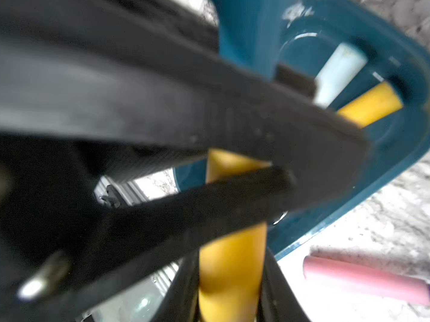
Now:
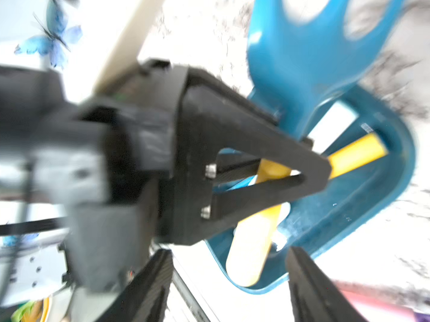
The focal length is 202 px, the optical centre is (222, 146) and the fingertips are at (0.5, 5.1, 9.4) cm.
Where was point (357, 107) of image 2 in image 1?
[367, 48]
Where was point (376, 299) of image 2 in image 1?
[382, 271]
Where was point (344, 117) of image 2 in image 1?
[353, 61]
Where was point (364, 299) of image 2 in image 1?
[369, 271]
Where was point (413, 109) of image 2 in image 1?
out of view
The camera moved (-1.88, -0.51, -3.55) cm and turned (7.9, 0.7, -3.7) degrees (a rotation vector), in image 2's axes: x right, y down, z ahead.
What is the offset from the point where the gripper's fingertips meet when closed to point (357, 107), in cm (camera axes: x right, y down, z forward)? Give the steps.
Same point in image 1: (367, 48)
Lens distortion: small, but non-square pixels can throw off triangulation
Depth by eye ≈ 20.1 cm
Right of the camera ≈ 13.4 cm
Down from the camera ≈ -3.7 cm
Offset = (right, down, depth) − fingertips = (13.4, -3.7, 20.1) − (0.5, 5.1, 9.4) = (12.9, -8.8, 10.7) cm
Between the fingers? no
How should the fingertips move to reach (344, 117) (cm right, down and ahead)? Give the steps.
Same point in image 1: (353, 61)
Lens distortion: small, but non-square pixels can throw off triangulation
Depth by eye ≈ 20.9 cm
Right of the camera = (x − centre x) × depth ÷ focal length = (344 − 222) × 20.9 ÷ 202 = 12.6 cm
Down from the camera = (y − centre y) × depth ÷ focal length = (117 − 146) × 20.9 ÷ 202 = -3.0 cm
Offset = (right, down, depth) − fingertips = (12.6, -3.0, 20.9) − (0.5, 5.1, 9.4) = (12.1, -8.1, 11.5) cm
Between the fingers? no
